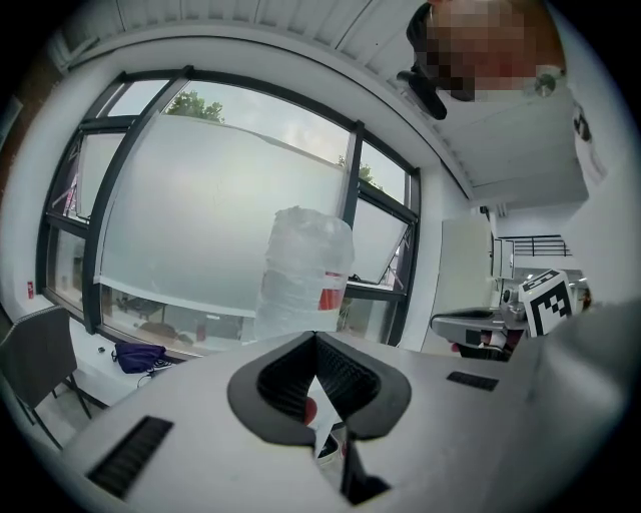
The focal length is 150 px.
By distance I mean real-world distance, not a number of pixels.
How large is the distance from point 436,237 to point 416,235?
214mm

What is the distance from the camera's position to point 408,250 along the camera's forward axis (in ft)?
4.768

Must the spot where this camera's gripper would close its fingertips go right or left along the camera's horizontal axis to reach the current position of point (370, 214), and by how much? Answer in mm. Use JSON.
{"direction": "right", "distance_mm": 444}

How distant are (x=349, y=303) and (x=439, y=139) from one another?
2.003 metres

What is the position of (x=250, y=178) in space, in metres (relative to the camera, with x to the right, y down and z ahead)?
(-0.428, -0.492, 0.849)

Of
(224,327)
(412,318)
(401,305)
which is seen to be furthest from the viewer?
(401,305)

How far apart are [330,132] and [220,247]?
4.141 ft

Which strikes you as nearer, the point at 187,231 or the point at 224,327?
the point at 187,231

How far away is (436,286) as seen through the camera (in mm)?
1143

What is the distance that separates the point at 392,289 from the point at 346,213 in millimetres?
997

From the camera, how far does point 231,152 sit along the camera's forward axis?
786 millimetres

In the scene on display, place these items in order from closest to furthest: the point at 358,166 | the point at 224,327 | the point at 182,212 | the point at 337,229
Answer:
1. the point at 337,229
2. the point at 182,212
3. the point at 224,327
4. the point at 358,166

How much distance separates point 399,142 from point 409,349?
208.5 centimetres

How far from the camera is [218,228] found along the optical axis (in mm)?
786

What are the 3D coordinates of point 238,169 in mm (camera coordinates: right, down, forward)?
(-503, -548, 814)

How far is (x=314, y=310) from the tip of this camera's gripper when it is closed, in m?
0.259

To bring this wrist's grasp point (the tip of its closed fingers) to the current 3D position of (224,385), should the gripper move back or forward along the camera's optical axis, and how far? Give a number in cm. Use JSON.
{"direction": "back", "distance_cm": 6.7}

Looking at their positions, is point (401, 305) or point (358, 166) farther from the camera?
point (401, 305)

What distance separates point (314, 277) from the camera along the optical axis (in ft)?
1.176

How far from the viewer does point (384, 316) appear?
4.975 ft

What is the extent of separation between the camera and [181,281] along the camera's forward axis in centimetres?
70.1

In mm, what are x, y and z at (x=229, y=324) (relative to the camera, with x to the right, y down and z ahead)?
(-576, 440, 852)

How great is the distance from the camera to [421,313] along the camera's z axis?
3.923 ft

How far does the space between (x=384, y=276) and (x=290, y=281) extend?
1.470 m

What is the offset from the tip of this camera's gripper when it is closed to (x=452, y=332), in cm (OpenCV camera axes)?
(16.6, 4.5, 3.6)

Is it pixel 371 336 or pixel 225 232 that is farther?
pixel 371 336

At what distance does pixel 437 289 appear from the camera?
1130 millimetres
